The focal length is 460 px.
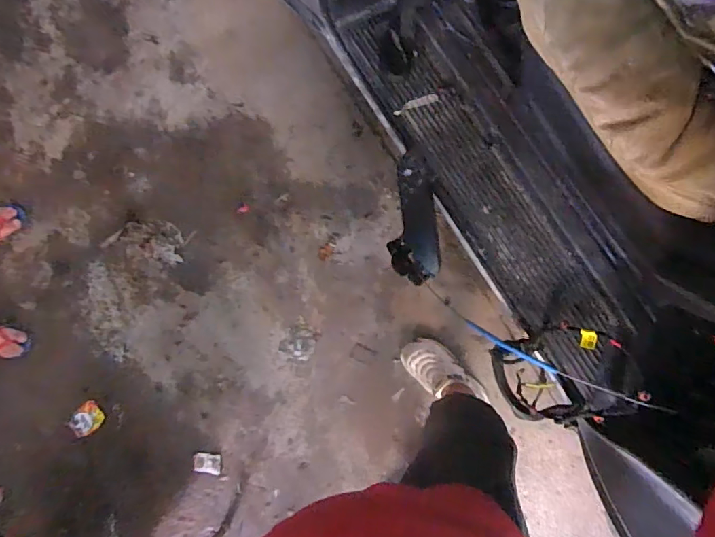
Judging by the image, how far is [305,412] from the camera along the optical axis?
59.60 inches

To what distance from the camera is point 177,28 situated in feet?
5.225

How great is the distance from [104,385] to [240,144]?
36.16 inches

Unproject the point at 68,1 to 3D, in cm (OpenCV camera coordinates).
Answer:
(-100.1, -93.1, 165.9)

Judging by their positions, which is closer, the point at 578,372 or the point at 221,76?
the point at 578,372

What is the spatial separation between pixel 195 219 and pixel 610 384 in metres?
1.288

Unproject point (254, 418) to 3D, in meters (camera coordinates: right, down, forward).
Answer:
(-0.321, 0.471, 1.515)

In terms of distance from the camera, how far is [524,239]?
935 mm

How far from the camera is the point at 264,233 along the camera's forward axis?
1.524 meters

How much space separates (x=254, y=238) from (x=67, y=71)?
2.897ft

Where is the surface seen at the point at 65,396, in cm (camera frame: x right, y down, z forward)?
(-96.8, 42.4, 164.3)

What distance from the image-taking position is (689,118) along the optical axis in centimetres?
48.6

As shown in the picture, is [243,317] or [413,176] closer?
[413,176]

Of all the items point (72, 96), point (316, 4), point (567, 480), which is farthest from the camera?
point (72, 96)

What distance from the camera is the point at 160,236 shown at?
155.8 cm

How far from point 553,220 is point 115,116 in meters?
1.436

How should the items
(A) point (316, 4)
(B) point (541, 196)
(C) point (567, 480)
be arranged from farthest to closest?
(C) point (567, 480) → (A) point (316, 4) → (B) point (541, 196)

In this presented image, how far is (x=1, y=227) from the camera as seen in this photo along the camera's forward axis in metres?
1.642

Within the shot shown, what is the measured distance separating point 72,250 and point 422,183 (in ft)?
4.119

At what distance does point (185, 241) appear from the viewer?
1.568 meters

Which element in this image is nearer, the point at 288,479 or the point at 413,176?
the point at 413,176

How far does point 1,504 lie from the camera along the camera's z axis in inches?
61.74

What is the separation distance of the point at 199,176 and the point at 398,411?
38.91 inches
